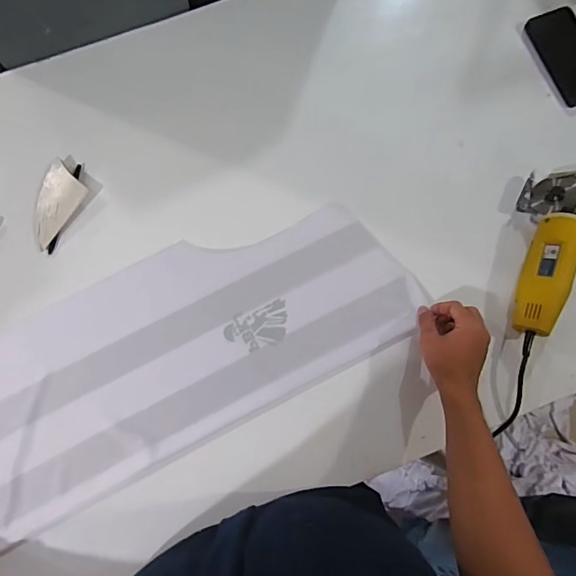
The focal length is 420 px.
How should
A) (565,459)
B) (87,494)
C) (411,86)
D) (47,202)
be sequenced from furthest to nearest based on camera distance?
1. (565,459)
2. (411,86)
3. (47,202)
4. (87,494)

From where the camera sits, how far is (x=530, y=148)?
2.173 feet

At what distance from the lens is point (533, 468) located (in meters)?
1.284

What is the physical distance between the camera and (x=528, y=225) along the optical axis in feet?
2.065

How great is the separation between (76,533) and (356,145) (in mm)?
690

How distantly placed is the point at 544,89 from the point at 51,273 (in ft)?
2.662

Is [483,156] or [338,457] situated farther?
[483,156]

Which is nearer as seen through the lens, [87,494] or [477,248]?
[87,494]

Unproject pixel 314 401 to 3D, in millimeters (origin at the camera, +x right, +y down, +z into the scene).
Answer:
(36, 160, 584)

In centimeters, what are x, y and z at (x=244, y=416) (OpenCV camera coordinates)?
(-6.0, 17.9, 57.6)

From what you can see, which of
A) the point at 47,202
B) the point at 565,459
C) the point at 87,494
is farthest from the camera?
the point at 565,459

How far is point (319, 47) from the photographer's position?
2.261 feet

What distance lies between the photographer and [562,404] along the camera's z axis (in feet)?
4.372

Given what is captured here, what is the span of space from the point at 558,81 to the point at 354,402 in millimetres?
607

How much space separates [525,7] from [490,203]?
1.155 ft

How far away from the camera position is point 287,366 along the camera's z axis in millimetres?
592

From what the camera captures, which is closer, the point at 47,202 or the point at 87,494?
the point at 87,494

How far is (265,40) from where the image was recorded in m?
0.692

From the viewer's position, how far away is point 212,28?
2.254 feet

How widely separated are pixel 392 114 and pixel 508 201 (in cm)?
21.8

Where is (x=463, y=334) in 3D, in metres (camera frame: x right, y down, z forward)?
(0.224, 0.060, 0.545)

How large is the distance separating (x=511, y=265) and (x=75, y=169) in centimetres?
66.7

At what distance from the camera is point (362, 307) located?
60.7 cm
